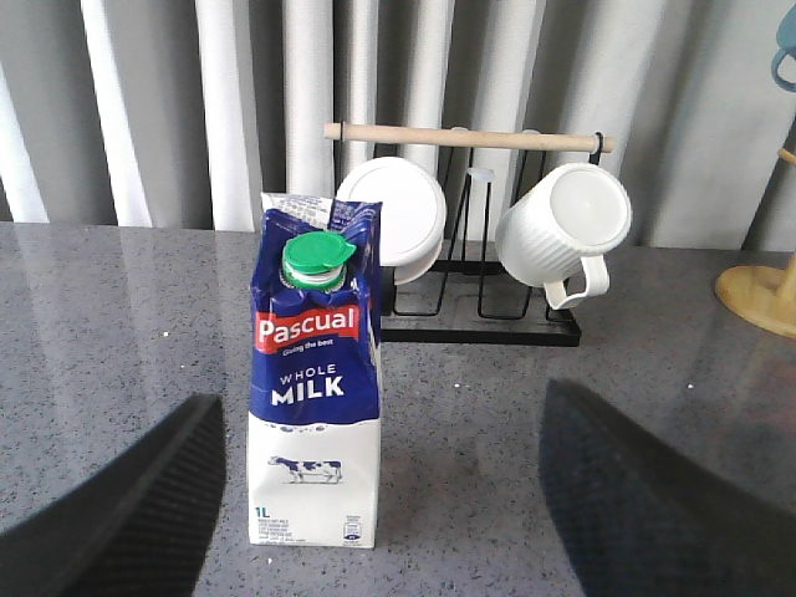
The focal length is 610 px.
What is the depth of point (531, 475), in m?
0.43
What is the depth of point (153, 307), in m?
0.56
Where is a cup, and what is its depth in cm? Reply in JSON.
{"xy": [560, 230], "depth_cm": 45.6}
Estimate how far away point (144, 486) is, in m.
0.08
